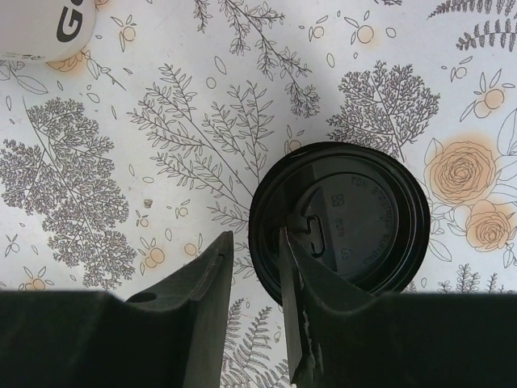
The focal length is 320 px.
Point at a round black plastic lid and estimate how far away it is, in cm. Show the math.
Location: (350, 202)
Edges: (250, 227), (428, 211)
Size in pixels = √((428 − 250)² + (227 − 211)²) = 179 px
Physical size ≈ 9.8 cm
Distance from the camera = focal length × physical size ÷ size in pixels = 320 × 9.8 ÷ 179 = 17.5 cm
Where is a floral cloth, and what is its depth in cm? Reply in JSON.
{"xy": [142, 141], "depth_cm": 19.9}
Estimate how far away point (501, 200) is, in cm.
19.0
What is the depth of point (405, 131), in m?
0.18
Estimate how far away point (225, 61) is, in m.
0.18
